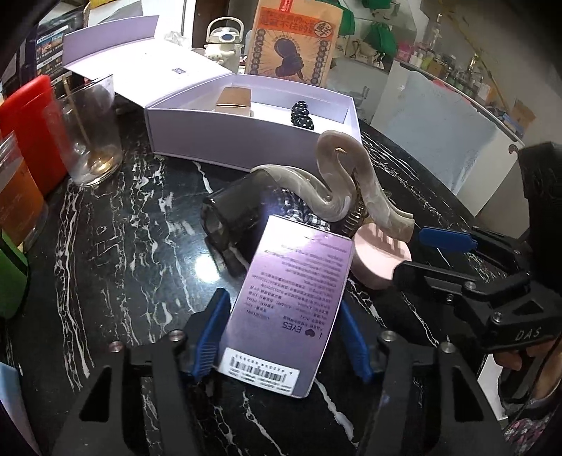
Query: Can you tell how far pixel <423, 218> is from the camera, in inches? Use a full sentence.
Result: In this image, the depth of pixel <423, 218> is roughly 8.3 inches.
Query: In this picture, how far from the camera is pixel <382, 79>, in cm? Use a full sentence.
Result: Measured from the camera, pixel <382, 79> is 154.5 centimetres away.
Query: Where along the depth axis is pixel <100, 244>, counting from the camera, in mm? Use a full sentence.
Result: From where the picture was taken, pixel <100, 244> is about 130 millimetres away.
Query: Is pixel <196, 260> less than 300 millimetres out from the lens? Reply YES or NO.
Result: YES
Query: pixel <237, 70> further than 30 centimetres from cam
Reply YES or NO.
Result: YES
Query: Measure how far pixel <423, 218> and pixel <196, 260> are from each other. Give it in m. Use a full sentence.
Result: Taking depth into account, pixel <423, 218> and pixel <196, 260> are 0.240 metres apart.
